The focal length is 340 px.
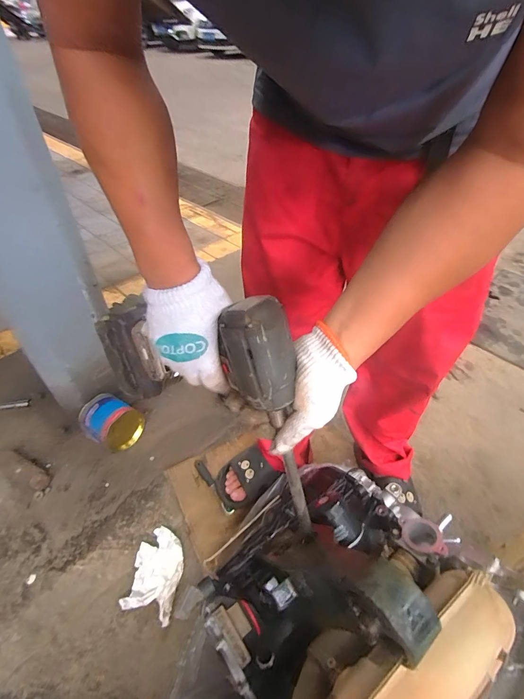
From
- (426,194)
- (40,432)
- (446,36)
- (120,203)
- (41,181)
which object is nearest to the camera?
(446,36)

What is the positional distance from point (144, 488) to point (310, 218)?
28.27 inches

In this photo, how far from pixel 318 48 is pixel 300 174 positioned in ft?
0.88

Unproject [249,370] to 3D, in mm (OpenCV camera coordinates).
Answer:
(-12, 21, 338)

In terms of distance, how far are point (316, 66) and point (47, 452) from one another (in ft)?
3.33

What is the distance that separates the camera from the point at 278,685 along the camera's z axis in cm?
44.2

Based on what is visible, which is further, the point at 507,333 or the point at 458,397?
the point at 507,333

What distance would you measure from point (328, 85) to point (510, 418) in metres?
1.14

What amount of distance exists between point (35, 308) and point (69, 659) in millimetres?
687

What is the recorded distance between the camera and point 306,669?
41.7cm

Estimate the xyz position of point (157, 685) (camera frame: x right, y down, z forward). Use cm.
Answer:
(-19.1, 61.6, 62.9)

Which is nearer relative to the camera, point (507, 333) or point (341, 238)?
point (341, 238)

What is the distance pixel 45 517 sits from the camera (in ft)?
2.60

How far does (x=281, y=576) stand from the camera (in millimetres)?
475

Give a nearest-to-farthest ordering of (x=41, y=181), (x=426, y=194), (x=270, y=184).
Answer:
(x=426, y=194)
(x=270, y=184)
(x=41, y=181)

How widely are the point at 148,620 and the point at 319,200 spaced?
84.4 centimetres

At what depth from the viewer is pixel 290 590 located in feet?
1.41

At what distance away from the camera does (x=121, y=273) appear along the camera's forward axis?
5.510 ft

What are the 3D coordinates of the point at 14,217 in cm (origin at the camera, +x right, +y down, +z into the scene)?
(-44.6, -23.8, 62.1)

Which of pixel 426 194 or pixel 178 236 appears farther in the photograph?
pixel 178 236

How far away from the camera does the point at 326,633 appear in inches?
17.36

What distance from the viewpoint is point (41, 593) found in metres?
0.70

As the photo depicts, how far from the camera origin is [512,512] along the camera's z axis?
2.751 feet
